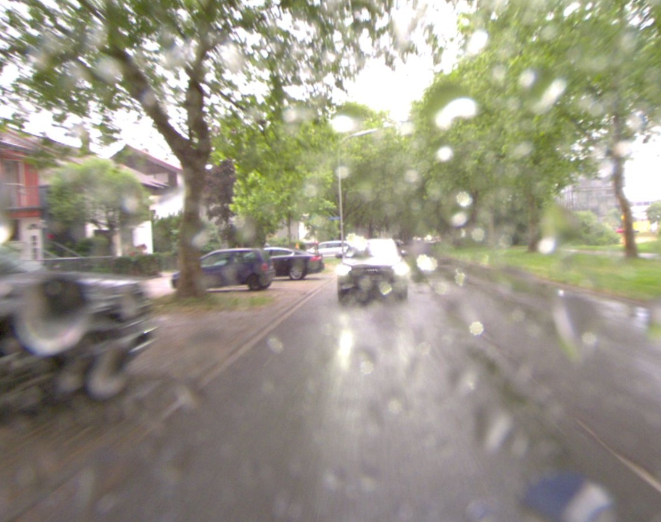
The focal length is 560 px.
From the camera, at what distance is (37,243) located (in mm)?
28671

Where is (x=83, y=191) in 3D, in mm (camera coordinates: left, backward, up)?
(10949, -25998, 3157)

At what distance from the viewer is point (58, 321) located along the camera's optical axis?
17.0ft

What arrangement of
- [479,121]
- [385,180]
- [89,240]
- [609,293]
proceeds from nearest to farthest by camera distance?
[609,293] → [89,240] → [479,121] → [385,180]

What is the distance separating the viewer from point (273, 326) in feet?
37.2

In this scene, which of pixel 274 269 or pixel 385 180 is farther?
pixel 385 180

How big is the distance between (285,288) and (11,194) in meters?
15.6

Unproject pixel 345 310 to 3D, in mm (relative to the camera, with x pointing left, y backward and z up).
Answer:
(-427, -13610, -1201)

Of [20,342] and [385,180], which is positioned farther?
[385,180]

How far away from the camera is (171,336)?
1076 cm

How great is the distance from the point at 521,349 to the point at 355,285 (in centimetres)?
658

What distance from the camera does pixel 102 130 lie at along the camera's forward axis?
17420 millimetres

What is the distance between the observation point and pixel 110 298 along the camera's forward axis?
596cm

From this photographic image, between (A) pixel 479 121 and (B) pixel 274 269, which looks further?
(A) pixel 479 121

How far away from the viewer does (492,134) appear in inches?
1269

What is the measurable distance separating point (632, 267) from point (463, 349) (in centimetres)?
1400

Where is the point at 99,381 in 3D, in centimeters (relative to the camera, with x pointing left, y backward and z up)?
(209, -535, -110)

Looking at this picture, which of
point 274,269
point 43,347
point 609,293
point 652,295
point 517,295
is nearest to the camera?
point 43,347

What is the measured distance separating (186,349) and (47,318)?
4267 millimetres

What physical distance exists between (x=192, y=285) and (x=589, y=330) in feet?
30.7

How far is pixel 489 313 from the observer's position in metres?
11.8

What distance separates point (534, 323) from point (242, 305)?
7.30m

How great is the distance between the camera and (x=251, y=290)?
19.8m
